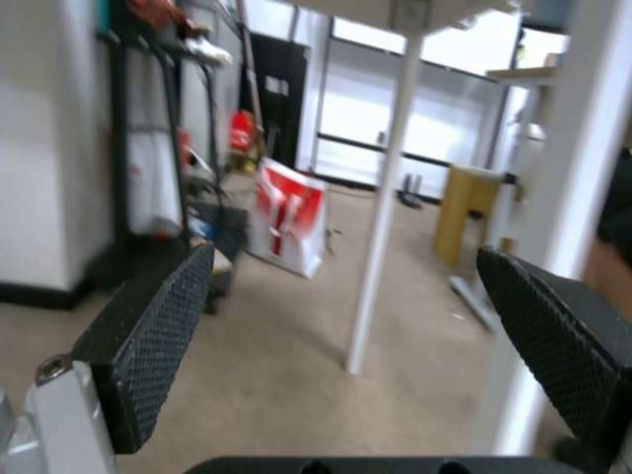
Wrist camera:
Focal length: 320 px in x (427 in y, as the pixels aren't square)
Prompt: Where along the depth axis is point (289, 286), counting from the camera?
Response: Somewhere near 129.9 cm.

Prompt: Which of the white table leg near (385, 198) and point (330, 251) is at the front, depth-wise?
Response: The white table leg near (385, 198) is closer to the camera.

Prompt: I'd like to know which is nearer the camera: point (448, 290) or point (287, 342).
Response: Point (287, 342) is closer.

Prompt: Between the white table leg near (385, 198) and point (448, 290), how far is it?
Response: About 95.7 cm.

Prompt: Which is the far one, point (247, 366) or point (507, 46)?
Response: Probably point (507, 46).

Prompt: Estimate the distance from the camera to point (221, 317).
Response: About 104.8 cm.

